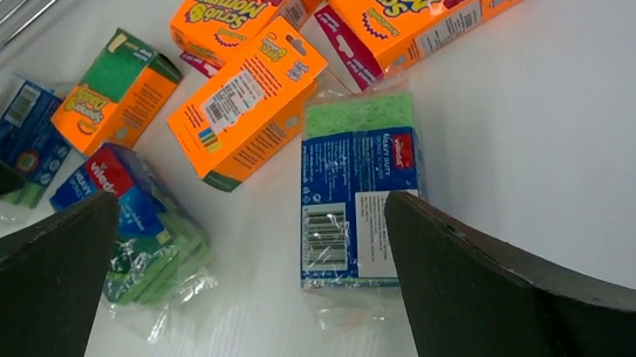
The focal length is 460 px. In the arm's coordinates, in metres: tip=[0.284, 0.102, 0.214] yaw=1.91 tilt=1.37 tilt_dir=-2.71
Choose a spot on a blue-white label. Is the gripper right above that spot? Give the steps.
Blue-white label: at (353, 170)
Going straight down, the gripper lands at: (351, 276)
Offset right in the image: about 0.007 m
Offset up in the image: about 0.062 m
Image right, in the arm's axes = (cos(yaw), sin(yaw)) = (cos(1.91), sin(1.91)) = (-0.333, 0.943)
Image up, in the arm's axes = (-sin(yaw), cos(yaw)) = (-0.943, -0.333)
Move = offset right * image right + offset up * image up = 0.007 * (-0.333, 0.943) + 0.062 * (-0.943, -0.333) = (-0.061, -0.014) m
New position = tip + move = (0.284, 0.102) + (-0.061, -0.014) = (0.223, 0.088) m
Distance to move = sqrt((-0.061)^2 + (-0.014)^2) = 0.063 m
Lined up (within 0.02 m)? 0.063 >= 0.02, so no
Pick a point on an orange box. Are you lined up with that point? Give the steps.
Orange box: at (216, 20)
Going straight down, the gripper lands at: (351, 276)
Offset right in the image: about -0.108 m
Offset up in the image: about 0.238 m
Image right, in the arm's axes = (cos(yaw), sin(yaw)) = (cos(1.91), sin(1.91)) = (-0.333, 0.943)
Image up, in the arm's axes = (-sin(yaw), cos(yaw)) = (-0.943, -0.333)
Move = offset right * image right + offset up * image up = -0.108 * (-0.333, 0.943) + 0.238 * (-0.943, -0.333) = (-0.188, -0.181) m
New position = tip + move = (0.284, 0.102) + (-0.188, -0.181) = (0.096, -0.079) m
Distance to move = sqrt((-0.188)^2 + (-0.181)^2) = 0.261 m
Lined up (within 0.02 m)? 0.261 >= 0.02, so no
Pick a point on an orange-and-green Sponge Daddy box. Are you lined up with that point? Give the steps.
Orange-and-green Sponge Daddy box: at (241, 116)
Going straight down, the gripper lands at: (351, 276)
Offset right in the image: about -0.078 m
Offset up in the image: about 0.129 m
Image right, in the arm's axes = (cos(yaw), sin(yaw)) = (cos(1.91), sin(1.91)) = (-0.333, 0.943)
Image up, in the arm's axes = (-sin(yaw), cos(yaw)) = (-0.943, -0.333)
Move = offset right * image right + offset up * image up = -0.078 * (-0.333, 0.943) + 0.129 * (-0.943, -0.333) = (-0.096, -0.117) m
New position = tip + move = (0.284, 0.102) + (-0.096, -0.117) = (0.188, -0.015) m
Distance to move = sqrt((-0.096)^2 + (-0.117)^2) = 0.151 m
Lined up (within 0.02 m)? 0.151 >= 0.02, so no
